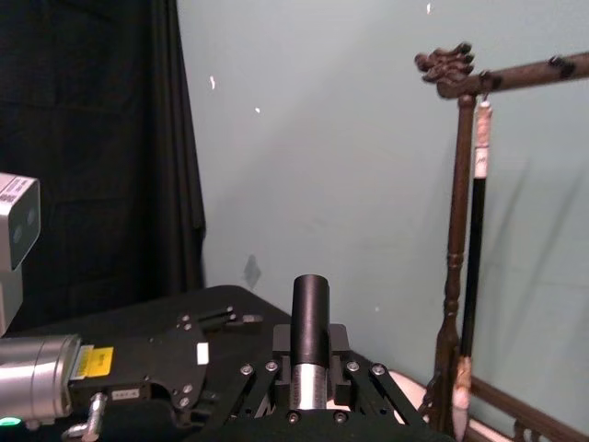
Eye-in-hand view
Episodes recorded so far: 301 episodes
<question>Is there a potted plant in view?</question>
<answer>No, there is no potted plant in view.</answer>
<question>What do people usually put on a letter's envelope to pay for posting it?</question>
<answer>A postage stamp</answer>
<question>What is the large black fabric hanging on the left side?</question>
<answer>A curtain</answer>
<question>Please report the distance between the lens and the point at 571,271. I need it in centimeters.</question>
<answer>31.8 cm</answer>
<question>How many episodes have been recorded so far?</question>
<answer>301 episodes</answer>
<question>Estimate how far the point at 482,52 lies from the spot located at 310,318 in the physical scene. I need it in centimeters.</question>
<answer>34.3 cm</answer>
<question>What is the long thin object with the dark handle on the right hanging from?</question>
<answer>It is hanging from a brown carved rack.</answer>
